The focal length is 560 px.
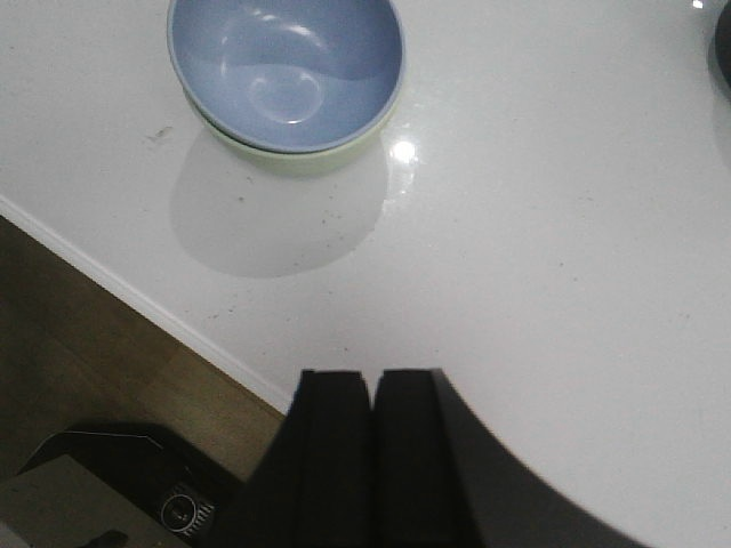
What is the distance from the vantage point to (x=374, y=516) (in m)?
0.077

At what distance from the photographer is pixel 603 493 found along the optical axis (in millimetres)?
313

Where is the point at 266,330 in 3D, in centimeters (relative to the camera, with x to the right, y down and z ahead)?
(-5.7, 4.2, 33.7)

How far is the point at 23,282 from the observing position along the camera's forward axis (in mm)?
1084

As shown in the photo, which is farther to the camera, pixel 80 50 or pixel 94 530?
pixel 94 530

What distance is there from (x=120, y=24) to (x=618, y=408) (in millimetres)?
422

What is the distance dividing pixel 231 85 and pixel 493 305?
0.720 feet

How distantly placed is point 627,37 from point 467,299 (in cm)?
24.8

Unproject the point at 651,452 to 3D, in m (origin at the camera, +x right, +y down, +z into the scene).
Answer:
(0.164, 0.109, 0.322)

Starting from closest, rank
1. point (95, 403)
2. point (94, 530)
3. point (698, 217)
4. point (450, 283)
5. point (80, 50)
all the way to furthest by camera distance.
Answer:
point (450, 283), point (698, 217), point (80, 50), point (94, 530), point (95, 403)

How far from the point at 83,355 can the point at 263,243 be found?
2.742ft

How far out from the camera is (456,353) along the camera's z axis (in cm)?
33.7

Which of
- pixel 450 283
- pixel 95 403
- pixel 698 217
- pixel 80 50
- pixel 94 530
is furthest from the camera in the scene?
pixel 95 403

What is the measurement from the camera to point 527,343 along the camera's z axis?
34.1cm

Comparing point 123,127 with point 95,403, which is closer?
point 123,127

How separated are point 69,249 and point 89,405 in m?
0.771

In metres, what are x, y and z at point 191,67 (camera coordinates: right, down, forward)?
(-0.099, -0.112, 0.328)

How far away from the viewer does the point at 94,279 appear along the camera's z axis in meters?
0.345

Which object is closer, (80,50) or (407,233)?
(407,233)

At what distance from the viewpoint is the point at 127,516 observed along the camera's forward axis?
0.781 metres

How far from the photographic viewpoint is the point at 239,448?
3.259ft

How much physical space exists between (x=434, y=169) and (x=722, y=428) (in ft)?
0.758

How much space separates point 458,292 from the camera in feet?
1.150
